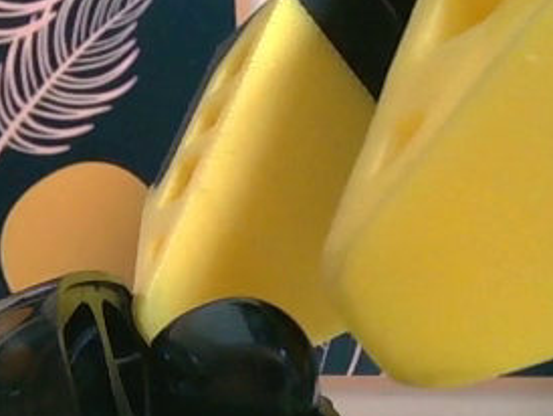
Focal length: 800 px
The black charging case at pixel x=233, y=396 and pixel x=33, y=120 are 71.9 cm apart.
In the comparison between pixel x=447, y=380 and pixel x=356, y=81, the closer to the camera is pixel x=447, y=380.
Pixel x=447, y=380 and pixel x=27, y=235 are 73.9 cm apart.
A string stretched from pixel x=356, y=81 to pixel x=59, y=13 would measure 65.4 cm.
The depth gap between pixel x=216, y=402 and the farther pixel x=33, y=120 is 67.6 cm.
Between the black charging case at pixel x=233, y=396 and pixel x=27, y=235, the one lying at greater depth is pixel x=27, y=235.
